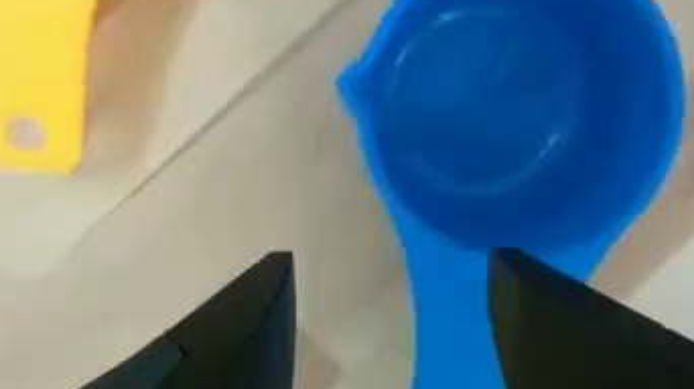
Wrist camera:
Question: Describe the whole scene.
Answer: A blue cup with a small pouring lip and a wide handle lies on a pale surface with a thin dark line running across it. Part of a yellow object with a round hole is in the upper left corner. Two dark gripper fingers reach in from the bottom.

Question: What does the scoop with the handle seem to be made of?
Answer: Smooth, molded plastic

Question: What's the left-right, up-down, front-back correction to get the jaws on the blue cup at x=524, y=98 (cm)?
Answer: right: 5.0, then up: 0.5, then forward: 10.3

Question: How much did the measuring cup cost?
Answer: The photo can't show what the cup cost, so I can't tell.

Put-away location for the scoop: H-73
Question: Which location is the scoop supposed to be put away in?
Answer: The scoop should be put away in location H-73.

